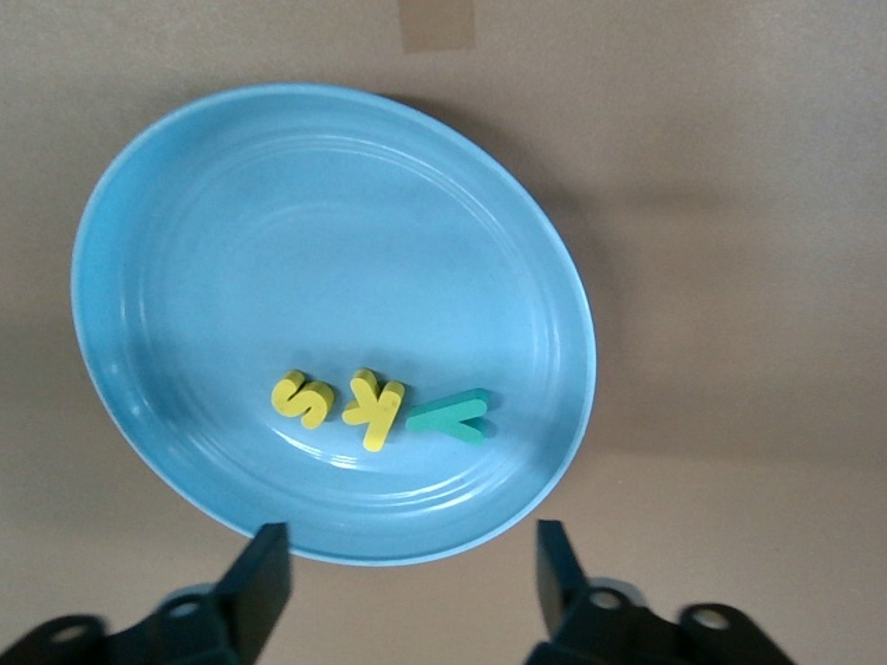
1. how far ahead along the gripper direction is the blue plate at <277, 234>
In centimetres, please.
5cm more.
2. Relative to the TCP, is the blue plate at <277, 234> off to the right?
No.
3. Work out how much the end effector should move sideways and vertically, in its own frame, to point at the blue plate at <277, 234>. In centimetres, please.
Move 5cm to the left and 10cm up.
